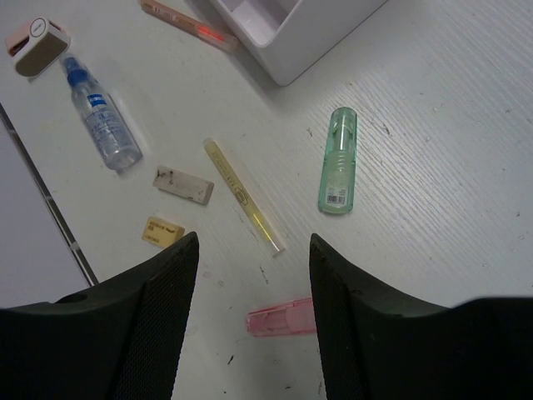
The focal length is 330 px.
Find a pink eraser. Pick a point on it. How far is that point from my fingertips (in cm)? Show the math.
Where the fingertips would meet: at (252, 241), depth: about 14.9 cm
Pink eraser: at (293, 317), depth: about 25.5 cm
Ahead = object depth - fingertip depth = 25.5 - 14.9 = 10.6 cm
Right of the fingertips: about 2.7 cm
Down from the fingertips: about 7.1 cm
Total distance = sqrt(ahead^2 + right^2 + down^2) = sqrt(10.6^2 + 2.7^2 + 7.1^2) = 13.0 cm
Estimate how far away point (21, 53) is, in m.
0.34
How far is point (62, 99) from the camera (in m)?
0.35
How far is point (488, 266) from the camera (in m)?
0.23
